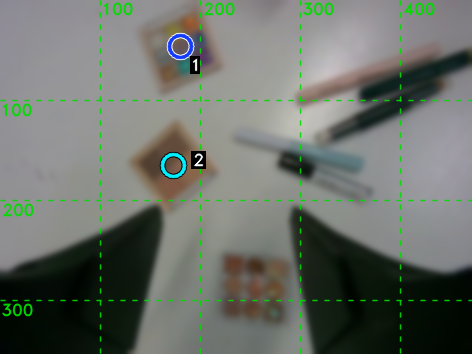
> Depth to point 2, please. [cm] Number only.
29.3
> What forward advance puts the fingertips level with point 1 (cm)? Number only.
21.1
